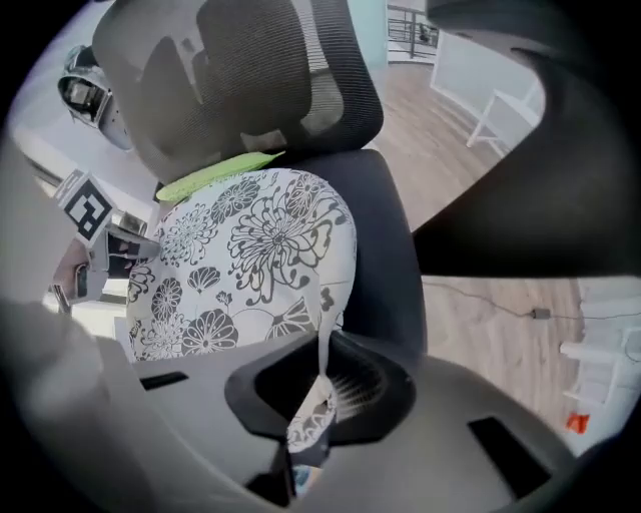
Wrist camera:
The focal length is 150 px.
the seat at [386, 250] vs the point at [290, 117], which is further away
That's the point at [290, 117].
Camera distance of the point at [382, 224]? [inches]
The point at [382, 224] sits about 6.1 in away.
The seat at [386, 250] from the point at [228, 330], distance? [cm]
About 19.0 cm apart.
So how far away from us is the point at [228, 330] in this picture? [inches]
Looks like 5.7 in.
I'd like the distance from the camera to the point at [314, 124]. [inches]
The depth is 7.4 in.
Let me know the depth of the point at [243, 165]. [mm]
About 238 mm from the camera.
